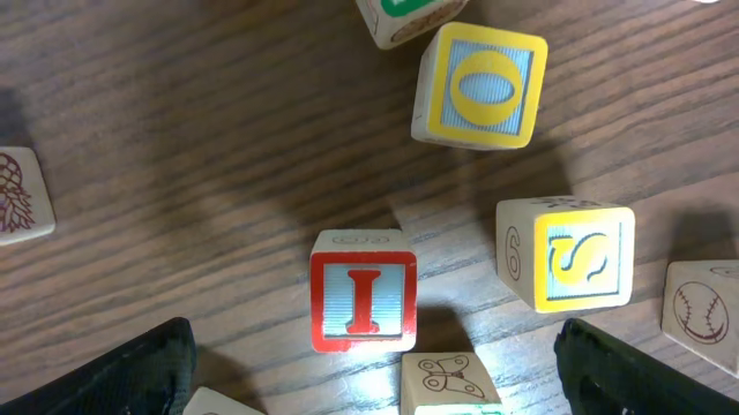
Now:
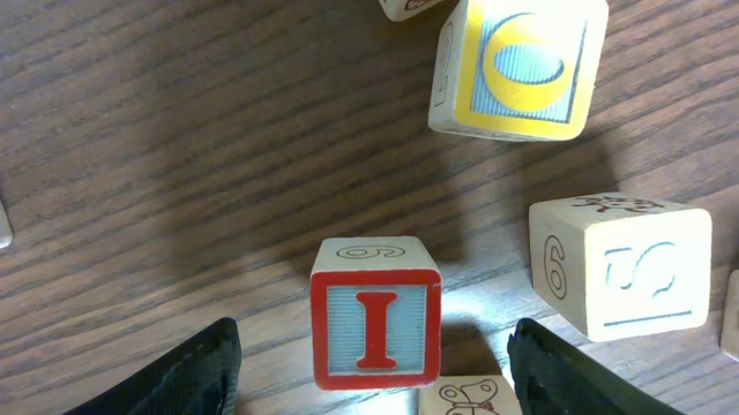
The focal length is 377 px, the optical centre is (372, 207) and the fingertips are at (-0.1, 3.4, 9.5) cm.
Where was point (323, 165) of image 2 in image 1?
[322, 167]
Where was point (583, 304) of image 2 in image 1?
[532, 282]
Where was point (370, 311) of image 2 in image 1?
[359, 285]
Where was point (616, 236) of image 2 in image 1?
[559, 226]
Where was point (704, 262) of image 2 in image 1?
[629, 251]
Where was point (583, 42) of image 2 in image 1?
[529, 71]
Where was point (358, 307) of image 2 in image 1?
[349, 282]
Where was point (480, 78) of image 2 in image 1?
[448, 99]
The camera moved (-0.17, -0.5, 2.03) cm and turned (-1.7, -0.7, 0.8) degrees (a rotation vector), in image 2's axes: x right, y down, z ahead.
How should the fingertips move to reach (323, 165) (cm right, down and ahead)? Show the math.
Match in image 1: (322, 167)
Lens distortion: small
Corrected for the turn = (322, 167) rotated by (1.7, 0.7, -0.8) degrees = (326, 156)
Shift in y = 156 - 165 = -9 px, too small to triangulate
Depth by eye ≈ 11.0 cm
Right of the camera = (x - centre x) * depth / focal length = (323 - 372) * 11.0 / 377 = -1.4 cm
Down from the camera = (y - centre y) * depth / focal length = (165 - 207) * 11.0 / 377 = -1.2 cm
From the fingertips = (right, down, depth) - fingertips = (-1.4, -1.2, 11.0) - (-0.1, 3.4, 9.5) = (-1.3, -4.6, 1.5) cm
Between the fingers? no
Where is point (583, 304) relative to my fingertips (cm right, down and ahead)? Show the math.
Match in image 1: (532, 282)
Lens distortion: small
Corrected for the turn = (532, 282) rotated by (1.7, 0.7, -0.8) degrees = (538, 269)
Shift in x = 538 - 583 = -45 px
Pixels from centre = 538 - 372 = 166 px
Depth = (focal length * move right - pixels from centre * move ahead) / shift = (377 * (-0.17) - 166 * 2.03) / (-45) = (-64.09 - 336.98) / (-45) = -401.07 / (-45) = 8.9 cm
Right of the camera = (x - centre x) * depth / focal length = (583 - 372) * 8.9 / 377 = 5.0 cm
Down from the camera = (y - centre y) * depth / focal length = (304 - 207) * 8.9 / 377 = 2.3 cm
From the fingertips = (right, down, depth) - fingertips = (5.0, 2.3, 8.9) - (-0.1, 3.4, 9.5) = (5.1, -1.1, -0.6) cm
Between the fingers? no
